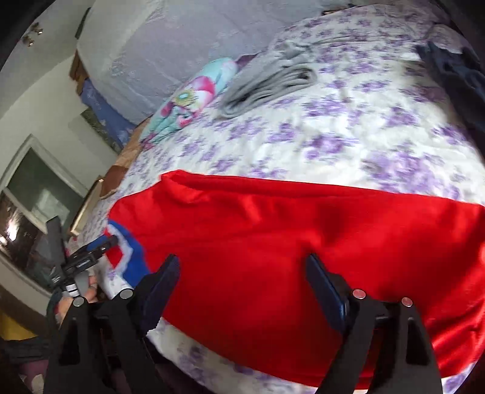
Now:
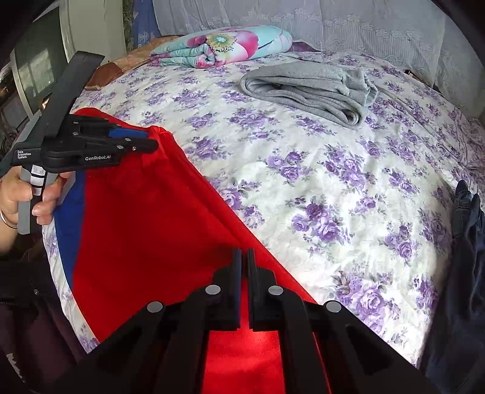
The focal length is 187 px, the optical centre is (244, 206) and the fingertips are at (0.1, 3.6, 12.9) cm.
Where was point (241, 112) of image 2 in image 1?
[234, 130]
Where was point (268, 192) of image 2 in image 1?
[279, 155]
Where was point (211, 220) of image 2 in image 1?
[248, 197]
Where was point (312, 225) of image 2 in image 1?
[322, 150]
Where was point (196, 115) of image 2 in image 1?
[203, 153]
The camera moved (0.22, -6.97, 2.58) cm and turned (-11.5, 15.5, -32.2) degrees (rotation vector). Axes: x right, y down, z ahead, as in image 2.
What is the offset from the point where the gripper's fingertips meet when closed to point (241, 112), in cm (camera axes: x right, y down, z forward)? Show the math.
In image 1: (234, 130)
Lens distortion: too large to triangulate
Depth by eye ≈ 27.5 cm
Right of the camera ≈ -0.4 cm
Down from the camera ≈ -15.2 cm
Offset = (right, down, depth) - fingertips = (-0.4, -15.2, 27.5) - (0.1, 3.6, 12.9) = (-0.5, -18.8, 14.6) cm
Between the fingers? no
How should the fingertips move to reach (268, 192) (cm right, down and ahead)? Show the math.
In image 1: (279, 155)
Lens distortion: small
Corrected for the turn = (279, 155) rotated by (11.5, -15.5, 32.2) degrees = (264, 130)
Disparity in y = 130 - 192 = -62 px
Pixels from centre = 130 - 206 = -76 px
Depth = (focal length · move down - pixels from centre · move ahead) / disparity = (187 · (-6.97) - (-76) · 2.58) / (-62) = (-1303.39 - (-196.08)) / (-62) = -1107.31 / (-62) = 17.9 cm
Right of the camera = (x - centre x) · depth / focal length = (268 - 244) · 17.9 / 187 = 2.3 cm
Down from the camera = (y - centre y) · depth / focal length = (192 - 206) · 17.9 / 187 = -1.3 cm
Offset = (right, down, depth) - fingertips = (2.3, -1.3, 17.9) - (0.1, 3.6, 12.9) = (2.2, -4.9, 5.0) cm
Between the fingers? no
